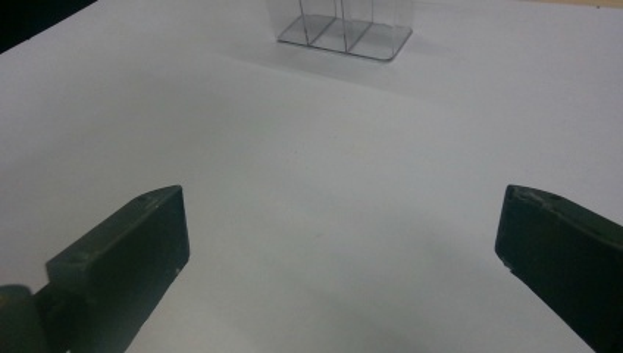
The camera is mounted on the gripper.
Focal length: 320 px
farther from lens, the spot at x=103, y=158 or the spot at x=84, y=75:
spot at x=84, y=75
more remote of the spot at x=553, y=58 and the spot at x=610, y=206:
spot at x=553, y=58
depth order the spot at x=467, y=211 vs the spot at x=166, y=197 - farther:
spot at x=467, y=211
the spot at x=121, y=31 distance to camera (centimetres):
40
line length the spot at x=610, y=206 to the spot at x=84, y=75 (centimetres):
47
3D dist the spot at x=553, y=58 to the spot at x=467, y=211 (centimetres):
17
